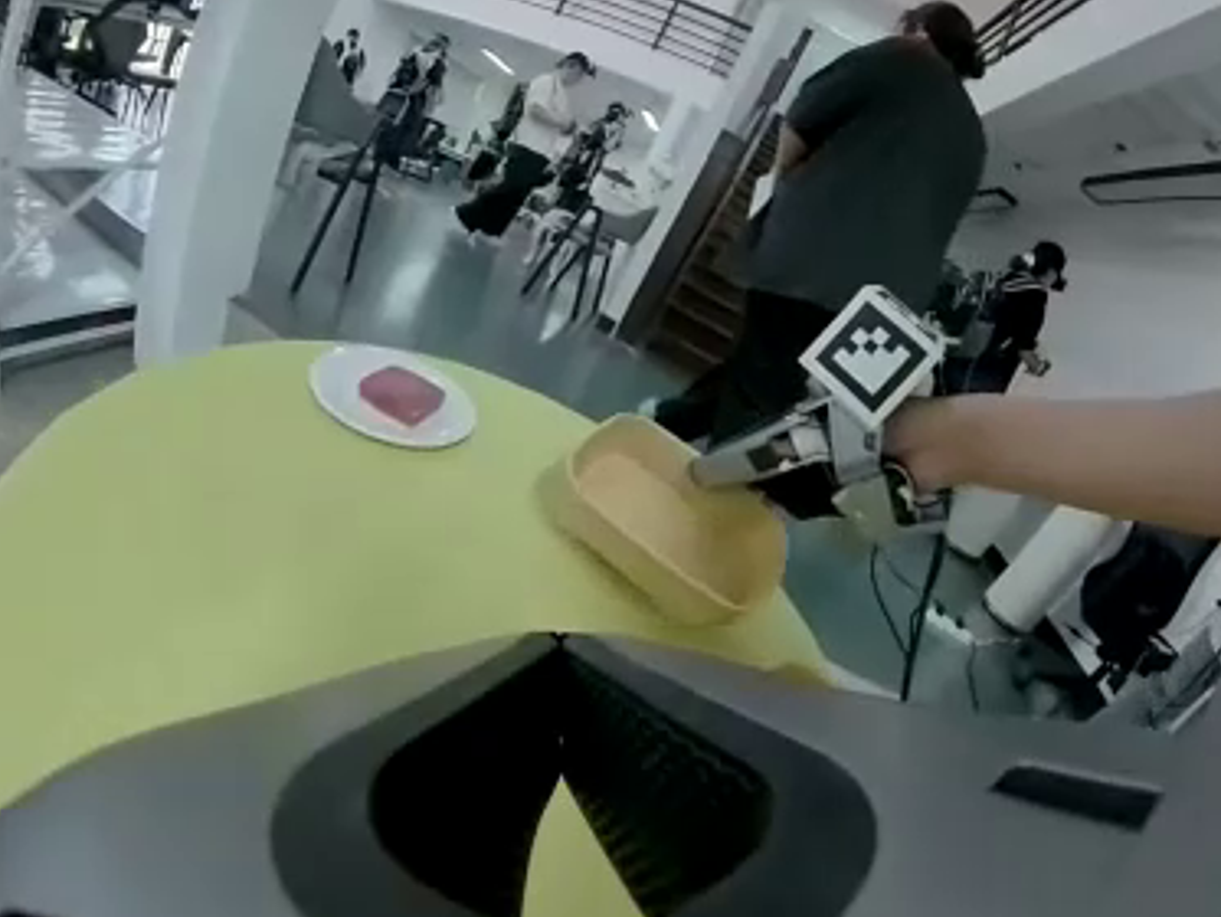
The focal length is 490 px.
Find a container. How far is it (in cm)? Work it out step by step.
Pixel: (695, 548)
Edges: (581, 447), (762, 598)
Apparent size = sqrt((762 - 581)**2 + (598 - 447)**2) = 236 px
Physical size ~ 19.1 cm
Distance from the camera = focal length * physical size / apparent size = 490 * 19.1 / 236 = 39.7 cm
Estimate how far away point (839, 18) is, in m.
4.609
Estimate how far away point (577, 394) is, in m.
1.810
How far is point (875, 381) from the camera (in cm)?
27.4
